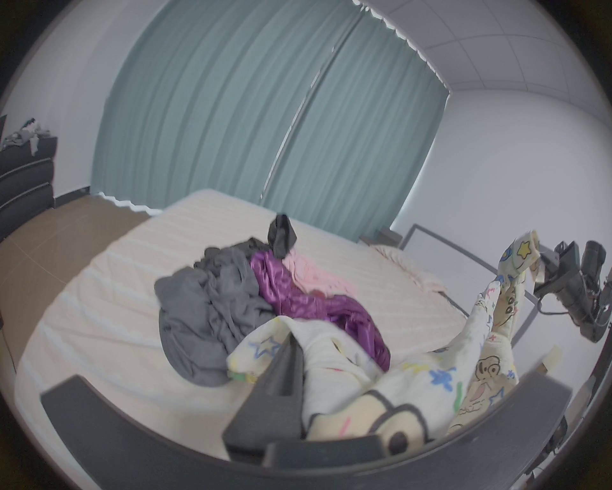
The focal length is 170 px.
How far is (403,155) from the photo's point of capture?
1555 mm

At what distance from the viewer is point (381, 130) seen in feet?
4.458

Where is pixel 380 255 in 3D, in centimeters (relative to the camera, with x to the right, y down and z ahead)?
(70.2, 9.5, 145.9)

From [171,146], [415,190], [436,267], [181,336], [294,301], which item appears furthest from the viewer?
[415,190]

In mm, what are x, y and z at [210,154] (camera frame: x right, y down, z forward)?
(-752, -716, 1108)

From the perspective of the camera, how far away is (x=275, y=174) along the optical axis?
131.7cm

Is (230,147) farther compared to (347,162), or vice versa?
(347,162)

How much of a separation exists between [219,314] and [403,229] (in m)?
2.058

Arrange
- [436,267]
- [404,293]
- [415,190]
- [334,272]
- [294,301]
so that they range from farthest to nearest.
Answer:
[415,190], [436,267], [404,293], [334,272], [294,301]

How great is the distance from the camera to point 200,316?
197 mm

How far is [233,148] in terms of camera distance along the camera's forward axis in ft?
3.719

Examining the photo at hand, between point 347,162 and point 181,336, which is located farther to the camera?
point 347,162

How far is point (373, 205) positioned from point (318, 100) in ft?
3.923

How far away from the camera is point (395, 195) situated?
69.97 inches

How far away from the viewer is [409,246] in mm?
1627

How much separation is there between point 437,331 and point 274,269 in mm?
733

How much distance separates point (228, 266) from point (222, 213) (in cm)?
57.4

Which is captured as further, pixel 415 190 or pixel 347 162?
pixel 415 190

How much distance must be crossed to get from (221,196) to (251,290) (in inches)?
36.81

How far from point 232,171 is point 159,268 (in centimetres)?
116.3

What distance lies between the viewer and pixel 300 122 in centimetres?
116.9

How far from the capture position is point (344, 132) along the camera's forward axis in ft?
4.244

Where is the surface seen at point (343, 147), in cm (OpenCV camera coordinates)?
(35.5, -89.0, 136.1)
